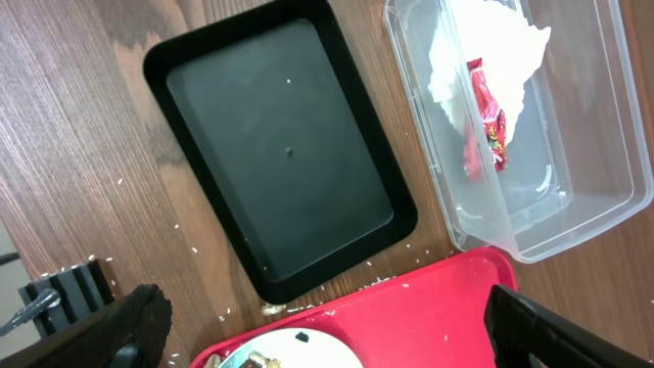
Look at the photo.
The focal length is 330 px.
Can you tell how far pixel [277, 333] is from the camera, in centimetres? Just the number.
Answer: 35.9
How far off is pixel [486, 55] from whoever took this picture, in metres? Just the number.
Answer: 0.372
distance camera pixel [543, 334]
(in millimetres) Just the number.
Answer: 70
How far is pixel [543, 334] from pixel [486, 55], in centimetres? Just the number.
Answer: 37.5
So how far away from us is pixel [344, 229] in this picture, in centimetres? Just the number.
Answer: 37.7
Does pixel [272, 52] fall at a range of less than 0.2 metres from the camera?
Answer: Nope
